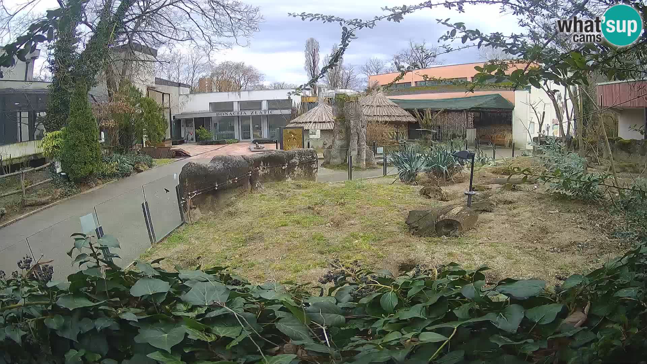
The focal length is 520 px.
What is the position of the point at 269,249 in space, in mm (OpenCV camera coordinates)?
(-648, 809, 6180)

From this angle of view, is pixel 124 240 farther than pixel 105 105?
No

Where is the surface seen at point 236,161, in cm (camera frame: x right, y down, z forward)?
(-164, -39, 970)

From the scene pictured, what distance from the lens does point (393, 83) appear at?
127 inches

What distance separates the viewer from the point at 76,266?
181 inches

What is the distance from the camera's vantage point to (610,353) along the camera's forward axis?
1.22 metres

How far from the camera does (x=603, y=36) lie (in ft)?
6.58

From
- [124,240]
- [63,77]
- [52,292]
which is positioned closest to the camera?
[52,292]

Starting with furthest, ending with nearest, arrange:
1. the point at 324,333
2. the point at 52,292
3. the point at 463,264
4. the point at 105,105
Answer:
the point at 105,105 → the point at 463,264 → the point at 52,292 → the point at 324,333

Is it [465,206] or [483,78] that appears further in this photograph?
[465,206]

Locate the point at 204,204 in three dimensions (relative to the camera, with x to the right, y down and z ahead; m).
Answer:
(-2.00, 0.38, 8.65)

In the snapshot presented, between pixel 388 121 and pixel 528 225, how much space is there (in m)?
17.6

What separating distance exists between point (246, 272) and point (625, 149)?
10349 mm

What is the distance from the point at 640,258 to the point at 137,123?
66.8ft

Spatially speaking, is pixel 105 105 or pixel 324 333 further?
pixel 105 105

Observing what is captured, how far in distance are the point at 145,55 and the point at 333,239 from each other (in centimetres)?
2020

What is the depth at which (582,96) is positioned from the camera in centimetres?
909

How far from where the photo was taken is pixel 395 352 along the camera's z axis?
1.29m

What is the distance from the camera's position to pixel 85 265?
4816 mm

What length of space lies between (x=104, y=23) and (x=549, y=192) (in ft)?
43.4

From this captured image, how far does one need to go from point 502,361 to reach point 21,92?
680 inches

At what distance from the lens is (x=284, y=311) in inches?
61.2

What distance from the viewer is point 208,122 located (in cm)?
3859
